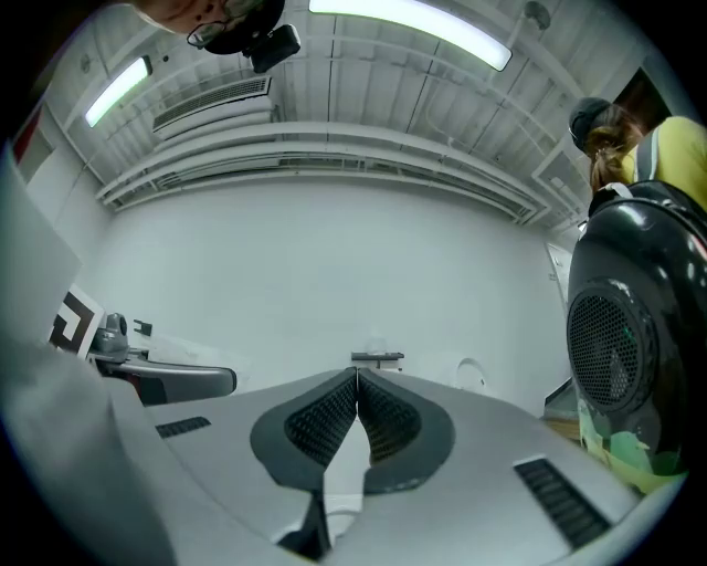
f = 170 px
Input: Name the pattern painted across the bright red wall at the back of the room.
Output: The back wall is plain white, not red.
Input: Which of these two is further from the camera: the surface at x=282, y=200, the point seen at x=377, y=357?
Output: The surface at x=282, y=200.
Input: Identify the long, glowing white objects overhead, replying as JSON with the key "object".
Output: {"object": "ceiling lights"}
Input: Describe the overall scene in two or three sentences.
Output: A wide fisheye view shows a white-walled room with exposed pipes and bright strip lights on a white ceiling. Pale grey gripper jaws with dark textured pads fill the foreground. Parts of two people are visible near the upper edges, and a glossy black object with a round mesh panel stands on the right.
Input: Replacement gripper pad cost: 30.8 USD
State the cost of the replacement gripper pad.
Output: 30.8 USD
